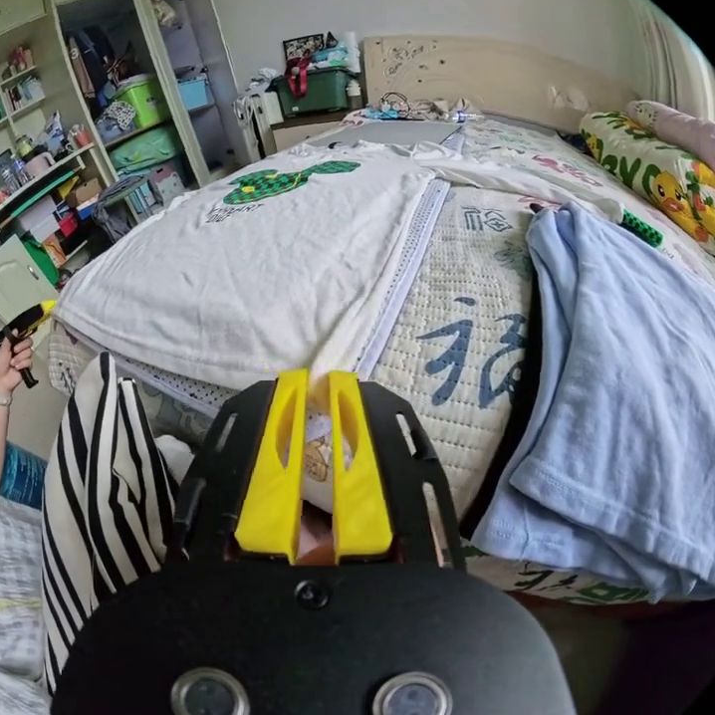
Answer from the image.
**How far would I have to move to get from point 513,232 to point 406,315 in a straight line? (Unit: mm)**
Roughly 234 mm in a straight line.

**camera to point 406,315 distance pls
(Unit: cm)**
24.6 cm or so.

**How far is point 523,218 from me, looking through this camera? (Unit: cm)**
Close to 36.3 cm.

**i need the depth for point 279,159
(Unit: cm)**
Estimated at 66.0 cm.

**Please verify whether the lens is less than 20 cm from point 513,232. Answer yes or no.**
No.

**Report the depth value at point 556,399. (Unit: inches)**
I'd say 6.4 in.

